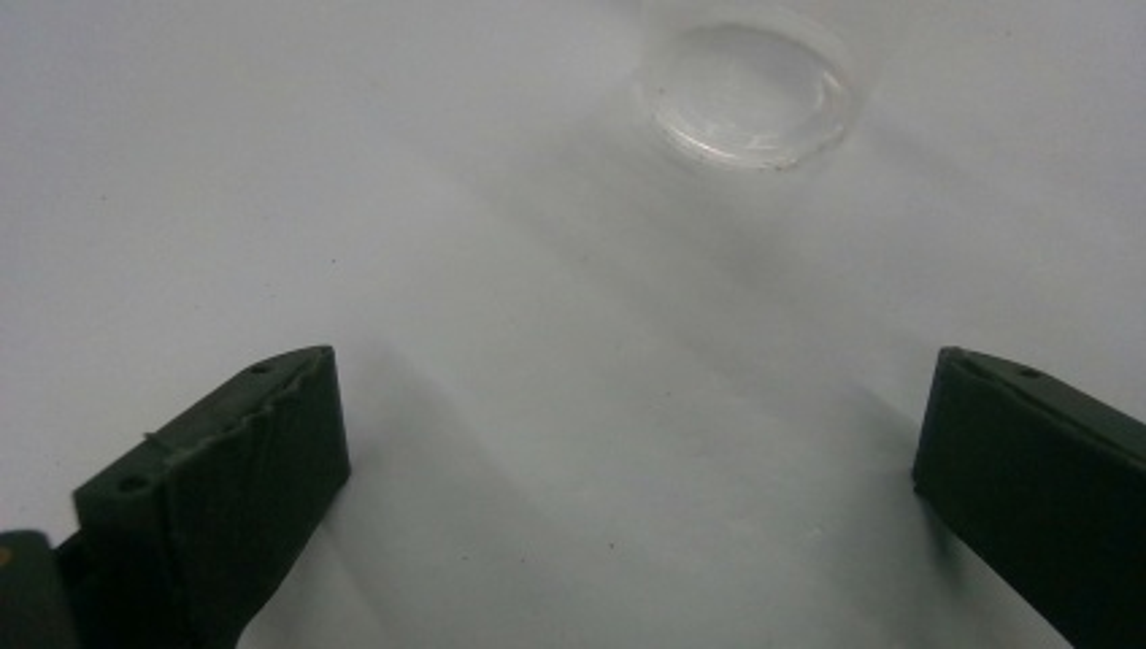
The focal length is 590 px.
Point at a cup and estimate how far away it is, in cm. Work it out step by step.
Location: (758, 66)
Edges: (639, 85), (871, 85)
Size in the image = 871 - 639 = 232 px
Real size ≈ 5.4 cm
Distance from the camera = focal length * real size / size in the image = 590 * 5.4 / 232 = 13.7 cm
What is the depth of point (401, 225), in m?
0.12
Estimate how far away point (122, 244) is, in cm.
11.4
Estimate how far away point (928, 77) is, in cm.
13.7
